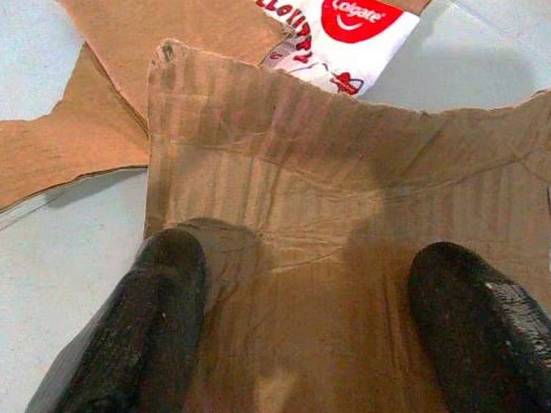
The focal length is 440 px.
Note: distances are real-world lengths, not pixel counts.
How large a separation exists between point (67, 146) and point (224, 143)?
0.041m

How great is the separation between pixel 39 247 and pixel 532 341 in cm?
11.1

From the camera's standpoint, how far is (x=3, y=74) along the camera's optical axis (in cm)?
14.6

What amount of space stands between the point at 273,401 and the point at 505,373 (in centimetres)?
4.4

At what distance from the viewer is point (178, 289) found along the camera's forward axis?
0.239ft

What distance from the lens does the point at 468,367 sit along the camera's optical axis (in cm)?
7.2

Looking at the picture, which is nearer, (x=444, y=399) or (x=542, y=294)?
(x=444, y=399)

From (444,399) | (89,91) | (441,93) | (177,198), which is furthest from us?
(441,93)

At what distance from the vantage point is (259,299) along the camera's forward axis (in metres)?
0.100

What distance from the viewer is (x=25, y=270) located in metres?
0.109

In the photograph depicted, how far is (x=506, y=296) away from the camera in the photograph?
7.1 cm

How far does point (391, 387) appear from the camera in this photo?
0.088 m

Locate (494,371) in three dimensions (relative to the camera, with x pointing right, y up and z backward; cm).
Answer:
(3.3, -2.5, -6.5)

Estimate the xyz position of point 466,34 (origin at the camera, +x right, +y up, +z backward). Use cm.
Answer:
(7.9, 7.1, -18.3)

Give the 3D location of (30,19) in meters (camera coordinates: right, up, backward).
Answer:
(-0.089, 0.068, -0.160)

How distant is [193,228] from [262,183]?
21mm

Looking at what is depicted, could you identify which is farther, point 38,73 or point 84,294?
point 38,73

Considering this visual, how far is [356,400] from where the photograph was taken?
87mm

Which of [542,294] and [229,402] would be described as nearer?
[229,402]

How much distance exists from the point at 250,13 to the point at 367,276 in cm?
9.7

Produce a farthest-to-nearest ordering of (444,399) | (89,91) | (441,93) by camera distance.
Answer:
(441,93) → (89,91) → (444,399)

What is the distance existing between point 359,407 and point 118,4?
0.141m

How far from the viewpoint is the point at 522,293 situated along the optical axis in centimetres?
7.3
